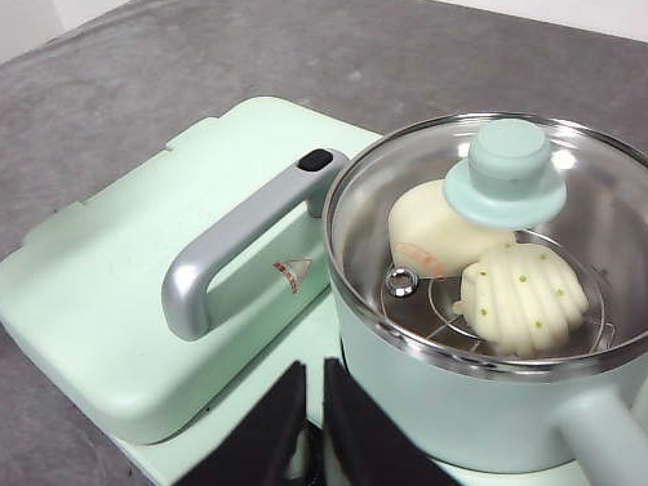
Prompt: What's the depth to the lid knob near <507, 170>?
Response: 226 millimetres

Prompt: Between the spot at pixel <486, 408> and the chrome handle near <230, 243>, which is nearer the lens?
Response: the spot at pixel <486, 408>

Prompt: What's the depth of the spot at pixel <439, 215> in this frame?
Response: 290 millimetres

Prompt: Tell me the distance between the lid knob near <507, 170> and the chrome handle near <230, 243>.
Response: 138 millimetres

